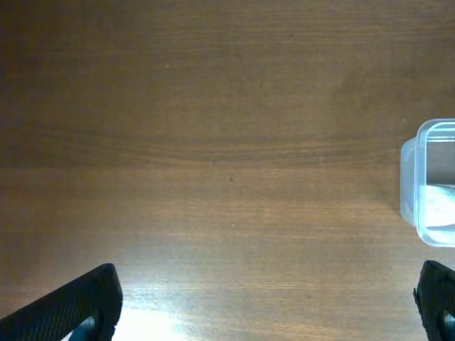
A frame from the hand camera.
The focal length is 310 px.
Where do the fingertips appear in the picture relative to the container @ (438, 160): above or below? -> Below.
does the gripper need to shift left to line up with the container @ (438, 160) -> No.
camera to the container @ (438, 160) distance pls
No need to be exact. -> 0.41 metres.
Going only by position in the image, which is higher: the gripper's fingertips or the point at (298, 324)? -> The gripper's fingertips.
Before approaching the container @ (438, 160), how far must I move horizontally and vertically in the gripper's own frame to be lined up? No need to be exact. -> Right 0.22 metres, down 0.10 metres.
